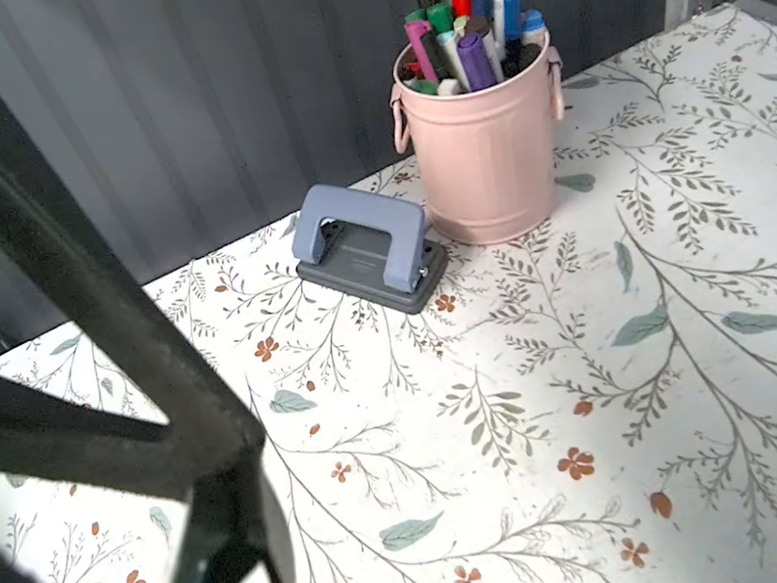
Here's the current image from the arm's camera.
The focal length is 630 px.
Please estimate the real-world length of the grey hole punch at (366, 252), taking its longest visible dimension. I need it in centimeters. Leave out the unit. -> 11.0
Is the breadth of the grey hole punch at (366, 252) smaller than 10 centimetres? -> Yep.
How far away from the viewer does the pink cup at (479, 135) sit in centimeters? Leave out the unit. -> 38.4
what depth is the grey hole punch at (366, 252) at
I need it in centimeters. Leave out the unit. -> 45.4
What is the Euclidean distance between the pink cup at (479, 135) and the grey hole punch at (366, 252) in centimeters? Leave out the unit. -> 11.3
